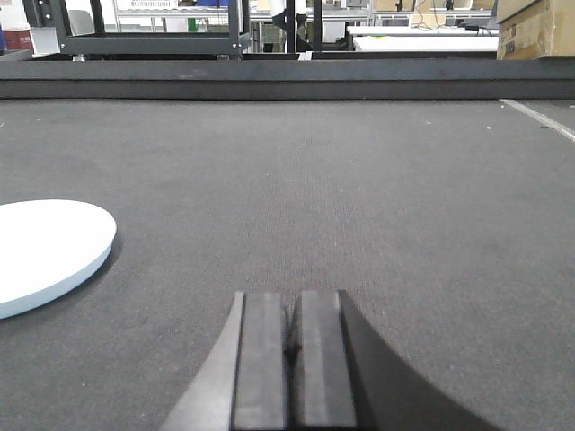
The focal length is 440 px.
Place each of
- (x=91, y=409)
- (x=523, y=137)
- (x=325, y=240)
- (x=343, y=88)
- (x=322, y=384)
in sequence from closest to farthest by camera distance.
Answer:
1. (x=322, y=384)
2. (x=91, y=409)
3. (x=325, y=240)
4. (x=523, y=137)
5. (x=343, y=88)

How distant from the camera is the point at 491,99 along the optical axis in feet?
3.377

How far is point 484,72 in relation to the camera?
101.5 centimetres

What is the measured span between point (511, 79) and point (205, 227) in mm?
864

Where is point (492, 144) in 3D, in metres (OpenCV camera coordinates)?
(0.321, -0.089, 0.698)

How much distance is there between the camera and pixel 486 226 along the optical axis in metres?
0.453

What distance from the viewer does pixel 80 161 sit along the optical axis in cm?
65.6

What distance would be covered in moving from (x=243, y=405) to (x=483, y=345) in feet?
0.870

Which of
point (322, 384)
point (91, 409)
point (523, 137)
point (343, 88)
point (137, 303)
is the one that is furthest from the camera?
point (343, 88)

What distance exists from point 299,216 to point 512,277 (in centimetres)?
21.1

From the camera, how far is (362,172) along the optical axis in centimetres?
60.0

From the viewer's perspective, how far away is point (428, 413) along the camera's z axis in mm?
71

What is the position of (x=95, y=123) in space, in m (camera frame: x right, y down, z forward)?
(-0.373, -0.151, 0.871)

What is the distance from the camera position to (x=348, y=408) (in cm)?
7.7

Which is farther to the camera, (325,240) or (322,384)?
(325,240)

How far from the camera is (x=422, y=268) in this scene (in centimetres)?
38.5

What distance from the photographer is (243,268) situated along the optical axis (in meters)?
0.388

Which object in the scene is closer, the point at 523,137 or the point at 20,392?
the point at 20,392

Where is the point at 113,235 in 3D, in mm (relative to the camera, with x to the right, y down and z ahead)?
(-159, 32, 410)

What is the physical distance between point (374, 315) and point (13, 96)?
1.118 metres

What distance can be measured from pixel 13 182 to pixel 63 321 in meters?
0.340

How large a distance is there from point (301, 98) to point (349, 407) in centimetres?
101.5

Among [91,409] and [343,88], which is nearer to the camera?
[91,409]
